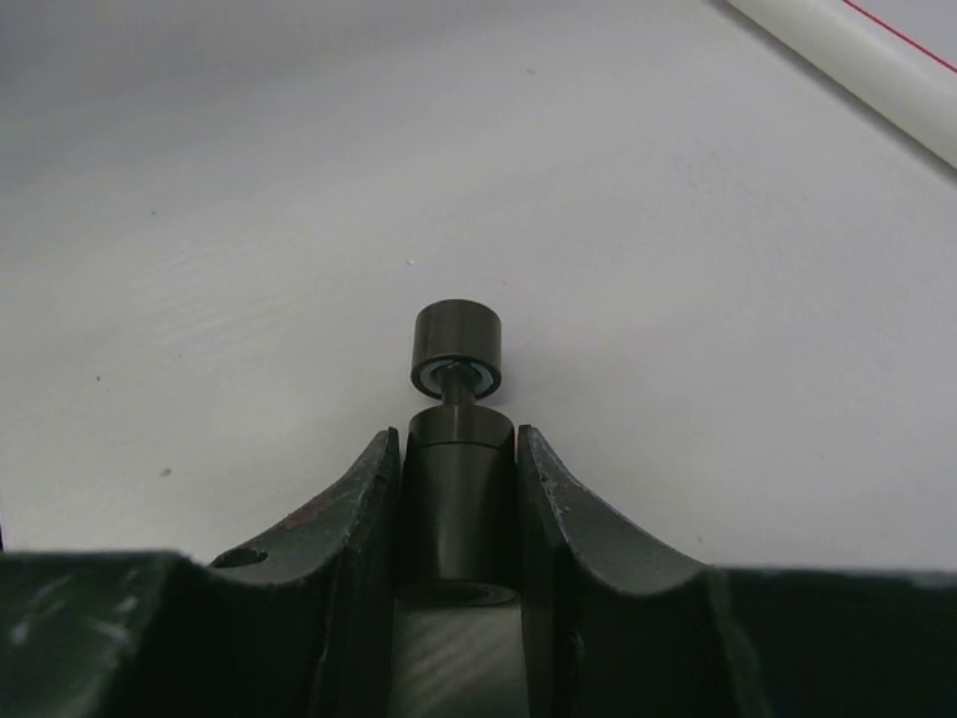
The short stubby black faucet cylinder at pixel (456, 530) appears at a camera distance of 9 cm.
